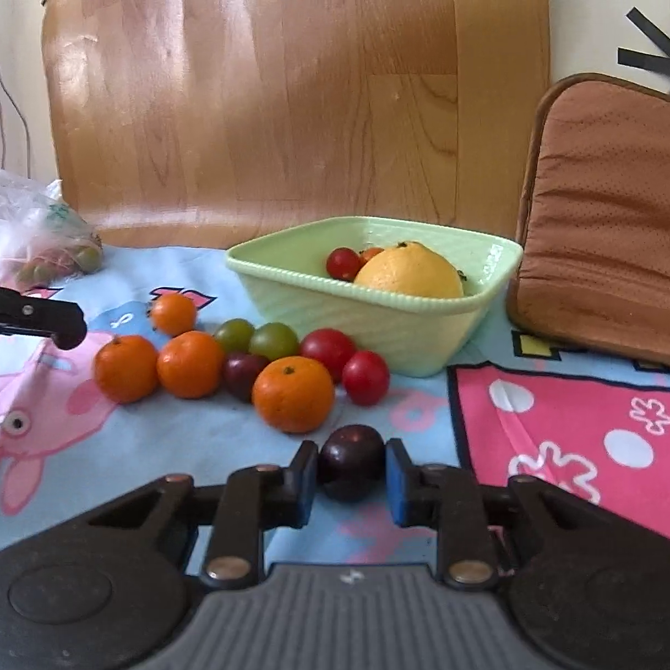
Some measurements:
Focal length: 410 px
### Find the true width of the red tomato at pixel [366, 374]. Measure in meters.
0.025 meters

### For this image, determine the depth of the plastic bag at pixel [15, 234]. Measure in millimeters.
366 millimeters

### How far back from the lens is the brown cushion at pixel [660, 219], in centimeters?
31.0 centimeters

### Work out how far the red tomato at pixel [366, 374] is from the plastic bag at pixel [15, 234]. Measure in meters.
0.477 meters

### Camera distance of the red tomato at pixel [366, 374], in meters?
0.203 meters

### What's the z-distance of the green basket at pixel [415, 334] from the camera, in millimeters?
208 millimeters

